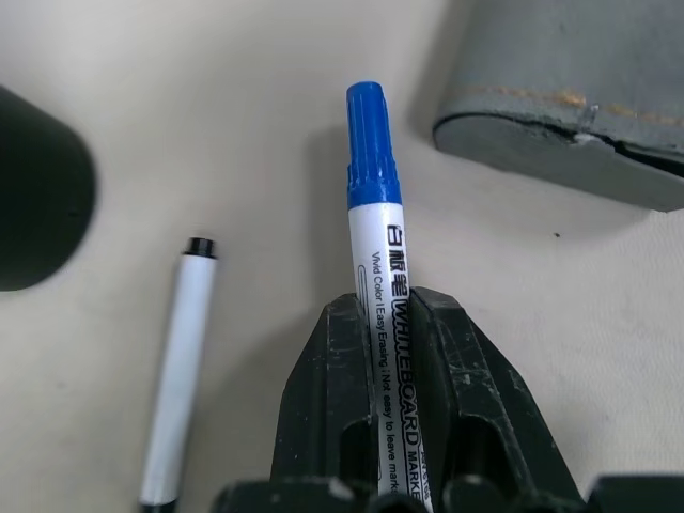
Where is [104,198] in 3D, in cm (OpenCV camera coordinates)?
(-7.6, -2.0, 13.4)

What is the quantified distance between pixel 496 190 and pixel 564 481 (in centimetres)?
7.8

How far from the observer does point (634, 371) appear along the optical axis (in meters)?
0.105

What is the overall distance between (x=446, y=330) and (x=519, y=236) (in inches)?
1.99

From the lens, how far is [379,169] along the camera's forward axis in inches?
3.94

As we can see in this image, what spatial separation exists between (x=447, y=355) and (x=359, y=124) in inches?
2.40

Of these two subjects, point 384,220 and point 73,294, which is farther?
point 73,294

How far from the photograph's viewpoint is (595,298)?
109mm

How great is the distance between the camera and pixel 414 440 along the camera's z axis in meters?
0.091

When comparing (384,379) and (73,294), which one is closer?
(384,379)

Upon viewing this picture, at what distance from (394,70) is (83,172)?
101mm

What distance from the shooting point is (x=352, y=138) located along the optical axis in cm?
10.5

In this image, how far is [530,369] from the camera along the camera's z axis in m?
0.108

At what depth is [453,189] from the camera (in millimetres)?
117

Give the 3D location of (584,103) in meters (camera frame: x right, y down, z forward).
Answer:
(0.053, -0.034, 0.092)

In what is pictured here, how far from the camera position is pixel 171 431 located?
109 mm

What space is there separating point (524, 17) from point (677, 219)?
65 millimetres

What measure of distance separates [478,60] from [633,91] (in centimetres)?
3.5

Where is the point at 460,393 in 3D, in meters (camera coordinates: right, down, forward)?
(0.018, 0.021, 0.065)

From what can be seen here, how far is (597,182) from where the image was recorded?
105 millimetres

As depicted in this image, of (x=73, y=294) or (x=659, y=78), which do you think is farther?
(x=73, y=294)
